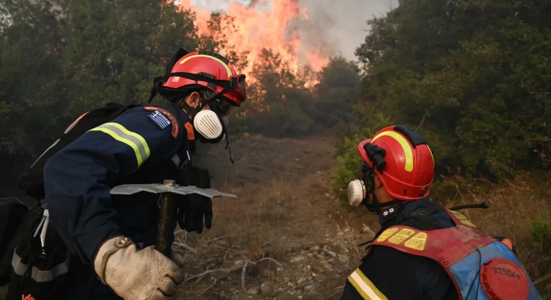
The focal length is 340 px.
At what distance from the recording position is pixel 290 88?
2536 centimetres

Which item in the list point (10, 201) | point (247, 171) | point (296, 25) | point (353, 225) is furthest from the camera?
point (296, 25)

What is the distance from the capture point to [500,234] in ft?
16.7

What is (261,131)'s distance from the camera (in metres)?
24.5

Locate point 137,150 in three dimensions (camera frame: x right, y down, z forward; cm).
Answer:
(-60, 0, 148)

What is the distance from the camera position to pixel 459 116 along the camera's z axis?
30.1 feet

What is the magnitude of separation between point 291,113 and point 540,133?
18132 mm

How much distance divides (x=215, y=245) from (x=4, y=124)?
7999mm

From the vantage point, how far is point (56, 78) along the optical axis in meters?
12.3

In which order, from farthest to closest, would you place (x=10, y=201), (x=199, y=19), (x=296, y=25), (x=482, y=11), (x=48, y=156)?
(x=296, y=25) > (x=199, y=19) > (x=482, y=11) > (x=10, y=201) > (x=48, y=156)

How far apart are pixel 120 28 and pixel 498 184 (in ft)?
42.8

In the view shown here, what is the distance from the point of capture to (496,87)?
27.7 feet

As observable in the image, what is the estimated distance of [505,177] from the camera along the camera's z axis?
743 centimetres

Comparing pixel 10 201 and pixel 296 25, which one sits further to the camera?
pixel 296 25

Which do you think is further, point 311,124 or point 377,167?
point 311,124

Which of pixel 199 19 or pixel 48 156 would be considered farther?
pixel 199 19

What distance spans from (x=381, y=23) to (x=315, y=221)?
1191cm

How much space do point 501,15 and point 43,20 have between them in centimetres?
1658

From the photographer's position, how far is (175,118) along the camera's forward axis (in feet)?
5.91

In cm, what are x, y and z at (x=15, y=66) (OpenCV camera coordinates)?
(-819, -262, 1069)

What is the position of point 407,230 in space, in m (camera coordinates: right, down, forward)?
(0.66, 0.40, 1.68)

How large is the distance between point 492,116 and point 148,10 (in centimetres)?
1305

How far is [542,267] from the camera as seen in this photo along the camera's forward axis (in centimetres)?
407
